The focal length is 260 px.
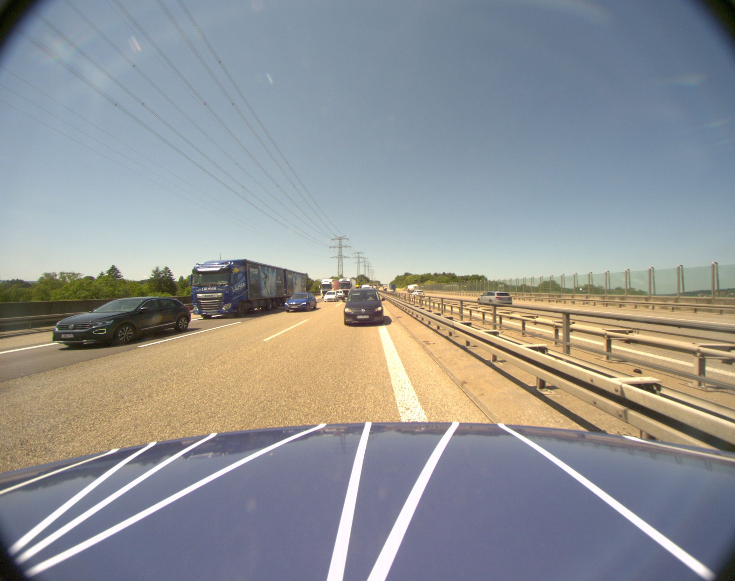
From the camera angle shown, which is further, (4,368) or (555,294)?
(555,294)

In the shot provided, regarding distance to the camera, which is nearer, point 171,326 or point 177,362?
point 177,362

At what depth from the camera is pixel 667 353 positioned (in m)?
4.12

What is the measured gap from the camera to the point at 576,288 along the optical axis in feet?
97.7

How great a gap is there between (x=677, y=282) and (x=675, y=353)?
25283 mm

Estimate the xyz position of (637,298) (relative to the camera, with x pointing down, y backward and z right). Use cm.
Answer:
(41, -2298, 2386)

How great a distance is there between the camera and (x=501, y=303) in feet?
74.9

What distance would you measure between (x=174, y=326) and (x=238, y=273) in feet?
23.1

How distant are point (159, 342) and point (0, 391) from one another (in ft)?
15.0

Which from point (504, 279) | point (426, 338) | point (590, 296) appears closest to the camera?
point (426, 338)

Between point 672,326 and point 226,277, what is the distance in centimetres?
2431

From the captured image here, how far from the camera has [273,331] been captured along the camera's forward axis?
11.1 metres

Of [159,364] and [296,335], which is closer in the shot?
[159,364]

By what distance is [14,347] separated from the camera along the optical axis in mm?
9356

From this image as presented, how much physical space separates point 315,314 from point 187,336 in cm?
835

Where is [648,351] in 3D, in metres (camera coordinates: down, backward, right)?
(0.91, -4.03, 4.37)

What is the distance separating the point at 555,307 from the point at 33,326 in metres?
36.7

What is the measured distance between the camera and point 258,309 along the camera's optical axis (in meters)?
21.4

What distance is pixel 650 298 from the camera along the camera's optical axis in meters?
21.8

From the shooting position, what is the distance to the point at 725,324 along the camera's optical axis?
13.5m

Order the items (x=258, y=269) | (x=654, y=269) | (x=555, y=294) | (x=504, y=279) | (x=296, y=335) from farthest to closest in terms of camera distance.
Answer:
(x=504, y=279) > (x=555, y=294) > (x=654, y=269) > (x=258, y=269) > (x=296, y=335)

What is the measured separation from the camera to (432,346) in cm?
703

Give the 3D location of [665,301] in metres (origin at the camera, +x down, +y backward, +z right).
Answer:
(0.69, -20.76, 23.84)
